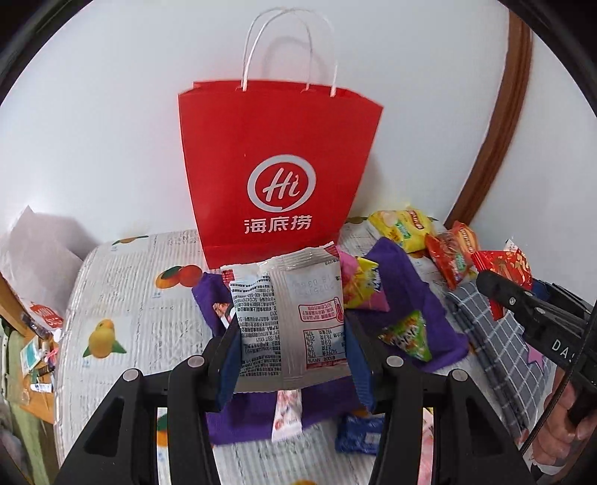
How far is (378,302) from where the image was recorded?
12.56 inches

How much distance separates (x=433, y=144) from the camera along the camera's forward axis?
40.6cm

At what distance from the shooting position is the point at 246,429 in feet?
0.582

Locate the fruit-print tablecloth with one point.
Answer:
(123, 299)

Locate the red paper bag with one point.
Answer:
(280,172)

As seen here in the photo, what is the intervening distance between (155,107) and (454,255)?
59.2 cm

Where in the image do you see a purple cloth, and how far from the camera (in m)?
(410, 291), 0.353 m

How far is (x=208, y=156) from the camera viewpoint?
0.710 ft

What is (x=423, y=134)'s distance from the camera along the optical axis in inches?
15.06

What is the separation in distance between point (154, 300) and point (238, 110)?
28.8 cm

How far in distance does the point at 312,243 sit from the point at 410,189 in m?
0.318

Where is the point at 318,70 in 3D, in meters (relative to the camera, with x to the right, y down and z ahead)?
(0.035, -0.289, 0.261)

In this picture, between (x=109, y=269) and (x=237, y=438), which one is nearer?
(x=237, y=438)

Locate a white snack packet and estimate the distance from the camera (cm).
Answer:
(291, 317), 10.8 cm

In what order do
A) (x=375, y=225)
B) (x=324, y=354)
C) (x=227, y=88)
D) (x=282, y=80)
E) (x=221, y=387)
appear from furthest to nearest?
(x=375, y=225) → (x=282, y=80) → (x=227, y=88) → (x=324, y=354) → (x=221, y=387)

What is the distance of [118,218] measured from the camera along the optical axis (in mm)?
347

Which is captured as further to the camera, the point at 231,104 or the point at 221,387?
the point at 231,104

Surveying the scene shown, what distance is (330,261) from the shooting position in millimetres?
124

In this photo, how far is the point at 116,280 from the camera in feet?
1.016

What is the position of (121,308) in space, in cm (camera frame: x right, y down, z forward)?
(-27.2, 7.6, 27.7)

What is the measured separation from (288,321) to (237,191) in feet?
0.662
